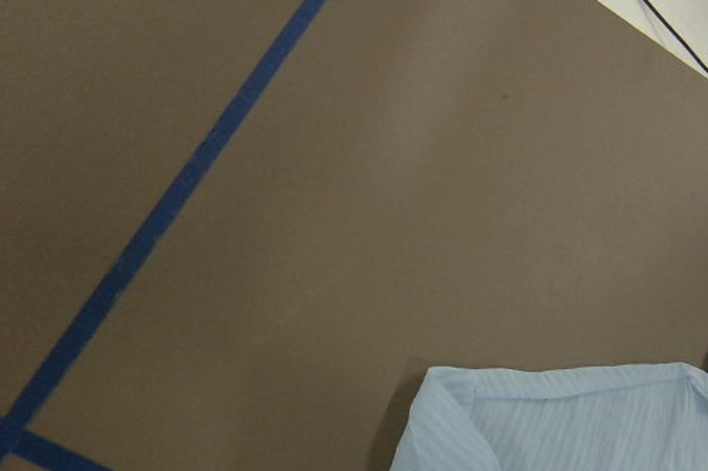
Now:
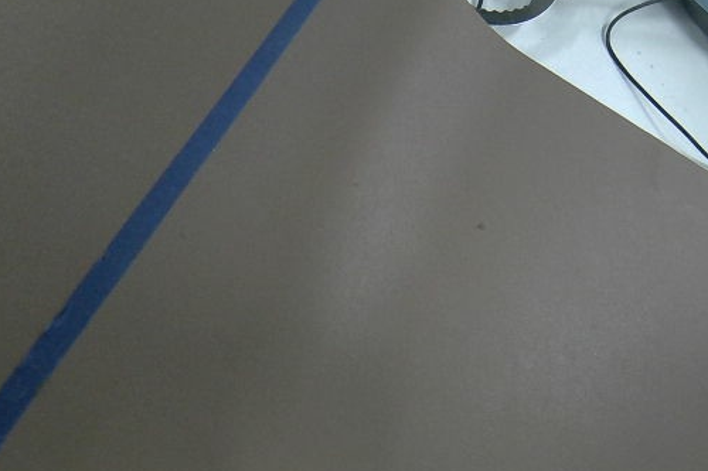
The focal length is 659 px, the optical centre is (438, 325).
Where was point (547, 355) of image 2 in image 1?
[550, 196]
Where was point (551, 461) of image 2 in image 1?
[548, 269]
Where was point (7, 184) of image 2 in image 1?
[171, 41]
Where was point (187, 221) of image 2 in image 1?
[292, 76]
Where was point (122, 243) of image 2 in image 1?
[248, 88]
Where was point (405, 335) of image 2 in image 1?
[445, 171]
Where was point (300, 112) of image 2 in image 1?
[371, 1]
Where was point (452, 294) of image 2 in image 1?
[480, 145]
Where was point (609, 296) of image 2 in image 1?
[601, 158]
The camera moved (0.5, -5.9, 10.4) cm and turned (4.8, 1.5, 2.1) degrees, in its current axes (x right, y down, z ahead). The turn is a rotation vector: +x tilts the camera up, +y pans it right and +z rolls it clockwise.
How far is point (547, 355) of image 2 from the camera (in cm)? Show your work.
In image 1: (550, 196)
Lens distortion: small
Without the rotation = (550, 196) rotated by (-4.8, -1.5, -2.1) degrees = (527, 249)
Shift in y = 249 - 355 = -106 px
Pixels from centre = 249 - 325 = -76 px
Depth = (focal length * move down - pixels from centre * move ahead) / shift = (659 * (-5.9) - (-76) * 10.4) / (-106) = (-3888.1 - (-790.4)) / (-106) = -3097.7 / (-106) = 29.2 cm
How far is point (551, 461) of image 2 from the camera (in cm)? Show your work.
In image 1: (548, 269)
Lens distortion: small
Without the rotation = (548, 269) rotated by (-4.8, -1.5, -2.1) degrees = (529, 321)
Shift in y = 321 - 461 = -140 px
Pixels from centre = 321 - 325 = -4 px
Depth = (focal length * move down - pixels from centre * move ahead) / shift = (659 * (-5.9) - (-4) * 10.4) / (-140) = (-3888.1 - (-41.6)) / (-140) = -3846.5 / (-140) = 27.5 cm
